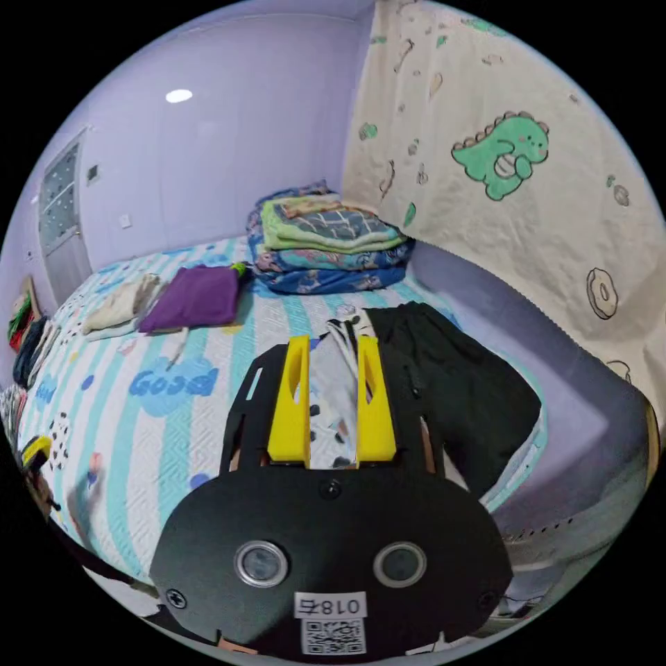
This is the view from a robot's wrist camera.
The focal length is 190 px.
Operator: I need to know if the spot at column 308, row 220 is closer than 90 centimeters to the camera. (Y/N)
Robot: Y
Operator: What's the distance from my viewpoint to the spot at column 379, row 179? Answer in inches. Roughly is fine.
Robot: That's 24 inches.
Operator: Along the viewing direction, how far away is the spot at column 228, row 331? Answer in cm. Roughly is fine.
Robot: 43 centimeters from the camera.
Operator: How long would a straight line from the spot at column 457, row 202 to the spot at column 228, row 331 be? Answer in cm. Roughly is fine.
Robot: 58 centimeters or so.
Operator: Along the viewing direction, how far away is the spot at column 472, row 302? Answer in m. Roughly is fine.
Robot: The depth is 0.44 meters.
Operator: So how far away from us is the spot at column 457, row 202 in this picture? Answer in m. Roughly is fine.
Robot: The spot at column 457, row 202 sits about 0.30 meters away.
